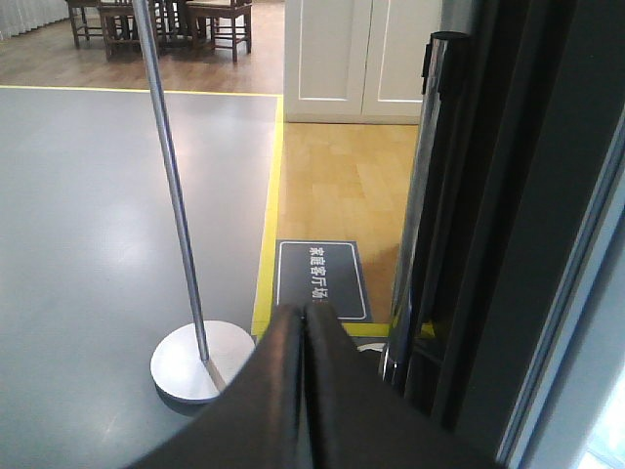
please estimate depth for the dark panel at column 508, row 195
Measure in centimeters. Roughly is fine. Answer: 31 cm
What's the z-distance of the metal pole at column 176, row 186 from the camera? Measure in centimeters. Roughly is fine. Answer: 100 cm
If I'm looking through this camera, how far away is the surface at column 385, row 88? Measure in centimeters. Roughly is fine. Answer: 290 cm
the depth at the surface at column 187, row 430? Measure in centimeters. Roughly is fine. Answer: 7 cm
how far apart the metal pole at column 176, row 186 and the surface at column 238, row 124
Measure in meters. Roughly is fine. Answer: 1.95 m
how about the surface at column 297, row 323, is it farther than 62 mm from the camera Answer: yep
